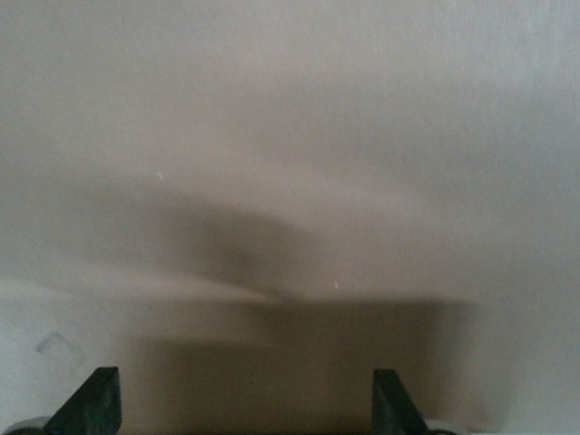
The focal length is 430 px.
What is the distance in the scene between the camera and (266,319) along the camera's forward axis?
0.218 metres

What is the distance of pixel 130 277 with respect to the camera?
202 millimetres

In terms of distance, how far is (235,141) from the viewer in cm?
17.4

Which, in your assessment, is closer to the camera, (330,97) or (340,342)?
(330,97)

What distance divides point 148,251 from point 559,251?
0.193 metres

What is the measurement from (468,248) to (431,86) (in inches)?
3.12

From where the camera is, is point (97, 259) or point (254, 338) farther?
point (254, 338)

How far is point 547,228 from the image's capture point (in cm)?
19.9

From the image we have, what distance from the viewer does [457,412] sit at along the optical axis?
257mm

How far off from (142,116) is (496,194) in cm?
15.2

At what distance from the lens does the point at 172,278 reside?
20.4cm

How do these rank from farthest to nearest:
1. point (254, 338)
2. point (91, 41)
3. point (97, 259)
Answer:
point (254, 338) → point (97, 259) → point (91, 41)

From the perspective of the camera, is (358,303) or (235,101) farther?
(358,303)

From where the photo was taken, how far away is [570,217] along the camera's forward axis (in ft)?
0.645

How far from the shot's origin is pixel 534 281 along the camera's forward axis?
213 millimetres

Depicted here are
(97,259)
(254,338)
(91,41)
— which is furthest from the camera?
(254,338)

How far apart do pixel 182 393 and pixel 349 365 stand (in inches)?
3.83

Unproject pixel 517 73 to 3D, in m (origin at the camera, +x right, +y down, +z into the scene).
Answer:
(0.086, -0.054, 0.166)

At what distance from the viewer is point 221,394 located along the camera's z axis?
0.797ft

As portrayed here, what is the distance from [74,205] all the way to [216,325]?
0.090 meters

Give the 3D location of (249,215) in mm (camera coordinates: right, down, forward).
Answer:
(-18, -1, 190)

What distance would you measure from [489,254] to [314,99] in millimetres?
112

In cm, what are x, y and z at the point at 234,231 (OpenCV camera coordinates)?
(-2.5, 0.7, 19.3)
